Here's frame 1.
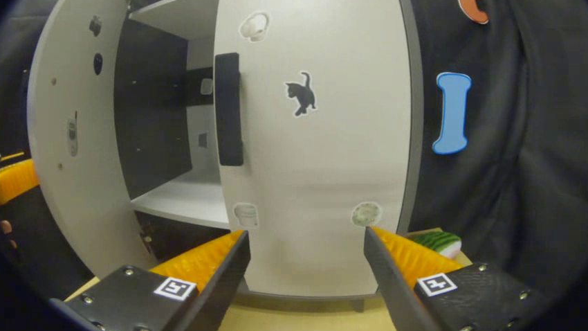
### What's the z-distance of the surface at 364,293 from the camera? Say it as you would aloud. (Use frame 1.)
Thirty-four centimetres

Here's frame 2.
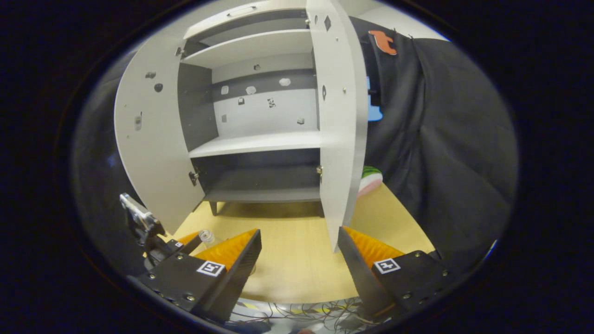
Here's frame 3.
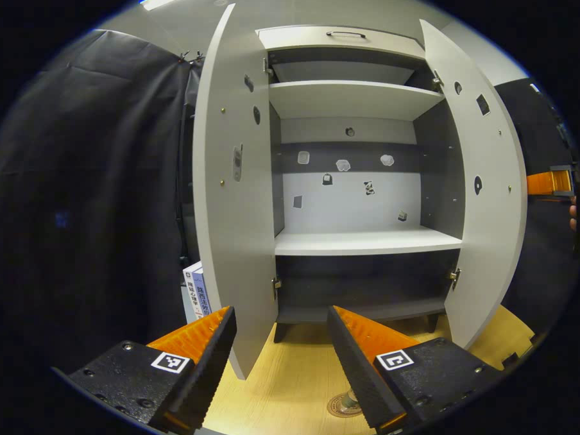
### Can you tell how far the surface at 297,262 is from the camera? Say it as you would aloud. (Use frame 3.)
Sixty-nine centimetres

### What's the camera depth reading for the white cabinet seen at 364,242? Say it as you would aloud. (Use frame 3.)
Forty-five centimetres

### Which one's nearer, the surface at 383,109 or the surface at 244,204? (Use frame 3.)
The surface at 244,204

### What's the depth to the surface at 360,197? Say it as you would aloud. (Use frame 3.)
Sixty-five centimetres

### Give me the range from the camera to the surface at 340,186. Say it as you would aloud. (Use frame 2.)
Twenty-five centimetres

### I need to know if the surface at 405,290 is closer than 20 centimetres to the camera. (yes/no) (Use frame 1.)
Yes

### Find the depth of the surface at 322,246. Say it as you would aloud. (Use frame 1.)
Thirty-one centimetres

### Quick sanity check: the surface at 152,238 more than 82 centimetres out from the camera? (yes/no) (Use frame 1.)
No

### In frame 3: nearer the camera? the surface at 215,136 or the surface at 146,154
The surface at 215,136

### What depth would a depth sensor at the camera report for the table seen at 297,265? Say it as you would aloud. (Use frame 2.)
Thirty-nine centimetres

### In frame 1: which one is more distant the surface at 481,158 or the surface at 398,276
The surface at 481,158

